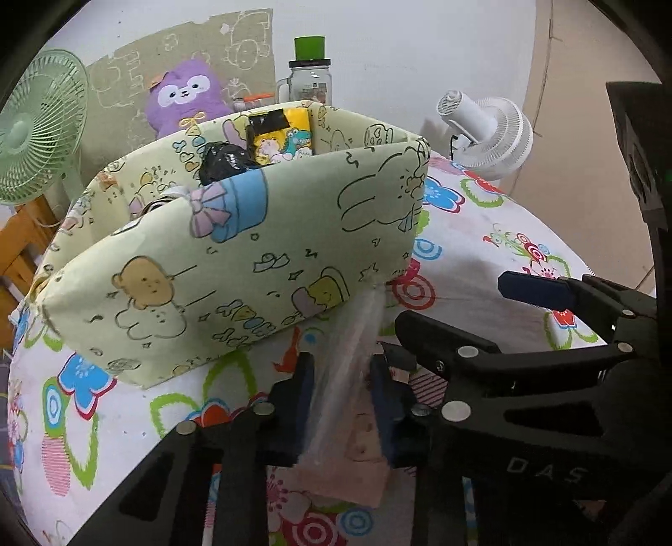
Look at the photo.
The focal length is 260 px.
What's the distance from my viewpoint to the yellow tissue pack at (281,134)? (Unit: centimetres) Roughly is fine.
17 centimetres

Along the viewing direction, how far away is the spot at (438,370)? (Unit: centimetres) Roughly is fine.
8 centimetres

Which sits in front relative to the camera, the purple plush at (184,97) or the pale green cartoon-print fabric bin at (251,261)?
The pale green cartoon-print fabric bin

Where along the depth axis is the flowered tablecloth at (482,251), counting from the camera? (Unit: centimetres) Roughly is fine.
20 centimetres

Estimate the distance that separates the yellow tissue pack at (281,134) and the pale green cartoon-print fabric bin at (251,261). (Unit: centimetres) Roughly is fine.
13 centimetres

